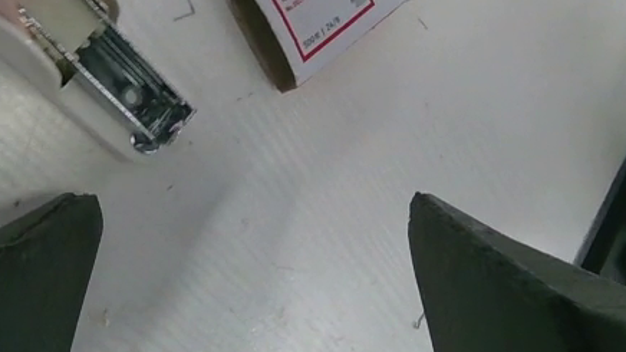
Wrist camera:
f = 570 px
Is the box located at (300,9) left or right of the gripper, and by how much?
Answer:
Right 1.6 centimeters
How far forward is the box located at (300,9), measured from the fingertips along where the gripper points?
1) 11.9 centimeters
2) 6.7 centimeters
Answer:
2
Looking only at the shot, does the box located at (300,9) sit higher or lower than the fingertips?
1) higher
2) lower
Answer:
1
